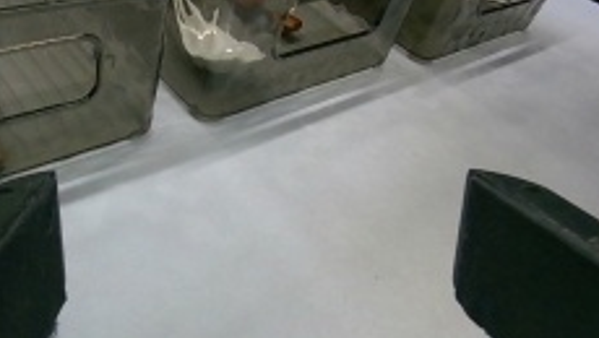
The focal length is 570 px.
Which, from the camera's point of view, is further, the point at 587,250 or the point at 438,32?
the point at 438,32

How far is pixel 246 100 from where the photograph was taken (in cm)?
28.7

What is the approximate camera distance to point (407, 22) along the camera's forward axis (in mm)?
384

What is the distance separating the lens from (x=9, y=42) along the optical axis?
176 millimetres

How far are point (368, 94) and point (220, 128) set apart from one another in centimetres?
10.4

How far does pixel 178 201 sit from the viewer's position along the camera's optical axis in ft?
0.777

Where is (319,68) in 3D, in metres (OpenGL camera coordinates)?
(0.010, 0.055, -0.316)

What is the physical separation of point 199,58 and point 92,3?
0.077m

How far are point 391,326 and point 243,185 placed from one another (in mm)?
86

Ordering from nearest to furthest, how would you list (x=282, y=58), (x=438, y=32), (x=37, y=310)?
(x=37, y=310)
(x=282, y=58)
(x=438, y=32)

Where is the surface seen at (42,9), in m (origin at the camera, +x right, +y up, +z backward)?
(-0.085, 0.054, -0.178)

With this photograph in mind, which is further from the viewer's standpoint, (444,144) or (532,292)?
(444,144)

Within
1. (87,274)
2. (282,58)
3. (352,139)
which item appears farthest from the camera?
(352,139)

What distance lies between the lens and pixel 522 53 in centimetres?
44.6

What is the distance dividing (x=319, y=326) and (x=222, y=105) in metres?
0.119

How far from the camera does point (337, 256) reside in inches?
9.51

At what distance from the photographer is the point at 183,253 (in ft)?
0.715

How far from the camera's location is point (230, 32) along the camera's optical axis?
248 millimetres

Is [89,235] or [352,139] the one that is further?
[352,139]

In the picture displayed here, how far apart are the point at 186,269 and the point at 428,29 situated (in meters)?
0.244

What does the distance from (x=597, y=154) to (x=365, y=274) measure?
20.4 centimetres

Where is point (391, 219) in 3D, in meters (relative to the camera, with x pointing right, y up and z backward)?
(0.041, -0.023, -0.269)

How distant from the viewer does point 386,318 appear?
0.225m
